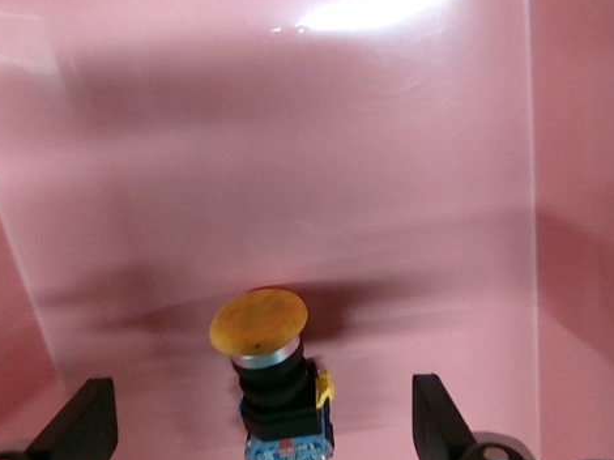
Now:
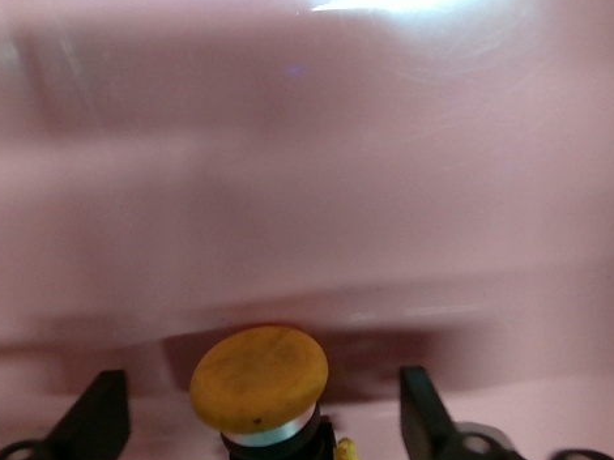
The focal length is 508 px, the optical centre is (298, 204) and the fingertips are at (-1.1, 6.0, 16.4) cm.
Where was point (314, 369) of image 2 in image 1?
[297, 313]
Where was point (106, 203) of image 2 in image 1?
[135, 185]
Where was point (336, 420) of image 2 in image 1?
[318, 361]
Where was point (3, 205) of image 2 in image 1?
[61, 188]
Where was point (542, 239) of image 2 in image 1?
[466, 202]
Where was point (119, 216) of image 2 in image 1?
[146, 194]
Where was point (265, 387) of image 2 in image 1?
[263, 325]
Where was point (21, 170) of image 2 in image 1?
[73, 161]
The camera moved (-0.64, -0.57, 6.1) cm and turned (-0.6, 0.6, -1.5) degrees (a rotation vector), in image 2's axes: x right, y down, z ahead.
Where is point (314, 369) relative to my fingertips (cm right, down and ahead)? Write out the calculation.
In image 1: (297, 313)
Lens distortion: small
Without the rotation = (297, 313) rotated by (0.6, -0.6, 1.5) degrees = (289, 307)
Disparity in y = 307 - 369 = -62 px
Pixels from centre = 307 - 204 = 103 px
Depth = (focal length · move down - pixels from centre · move ahead) / disparity = (508 · (-0.57) - 103 · 6.1) / (-62) = (-289.56 - 628.3) / (-62) = -917.86 / (-62) = 14.8 cm
Right of the camera = (x - centre x) · depth / focal length = (314 - 298) · 14.8 / 508 = 0.5 cm
Down from the camera = (y - centre y) · depth / focal length = (369 - 204) · 14.8 / 508 = 4.8 cm
From the fingertips = (right, down, depth) - fingertips = (0.5, 4.8, 14.8) - (-1.1, 6.0, 16.4) = (1.6, -1.2, -1.6) cm
Between the fingers? maybe
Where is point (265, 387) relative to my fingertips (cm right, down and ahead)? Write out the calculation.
In image 1: (263, 325)
Lens distortion: small
Without the rotation = (263, 325) rotated by (0.6, -0.6, 1.5) degrees = (255, 318)
Disparity in y = 318 - 387 = -69 px
Pixels from centre = 318 - 204 = 114 px
Depth = (focal length · move down - pixels from centre · move ahead) / disparity = (508 · (-0.57) - 114 · 6.1) / (-69) = (-289.56 - 695.4) / (-69) = -984.96 / (-69) = 14.3 cm
Right of the camera = (x - centre x) · depth / focal length = (265 - 298) · 14.3 / 508 = -0.9 cm
Down from the camera = (y - centre y) · depth / focal length = (387 - 204) · 14.3 / 508 = 5.2 cm
From the fingertips = (right, down, depth) - fingertips = (-0.9, 5.2, 14.3) - (-1.1, 6.0, 16.4) = (0.2, -0.8, -2.1) cm
Between the fingers? maybe
